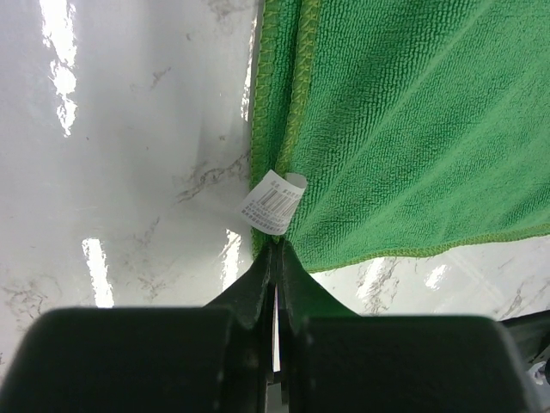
Q1. The green towel at pixel column 407, row 107 — depth (inches)? Return JSON.
A1. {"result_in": 5}

Q2. How much distance separates the camera from the small white label at pixel column 268, row 208 (inches)? Return JSON.
A2. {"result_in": 5}

